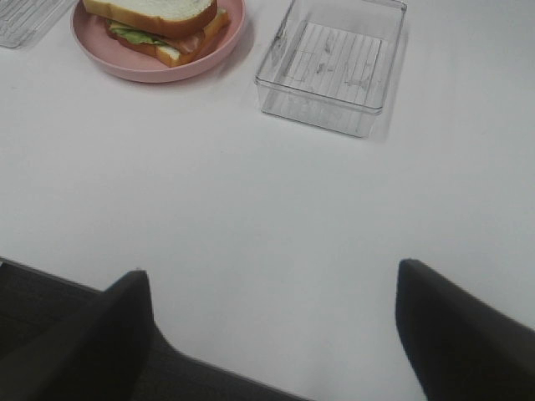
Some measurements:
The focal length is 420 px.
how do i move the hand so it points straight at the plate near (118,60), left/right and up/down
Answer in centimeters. Translate 16.2 cm to the left and 3.4 cm up.
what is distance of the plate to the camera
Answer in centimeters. It's roughly 48.0 cm from the lens.
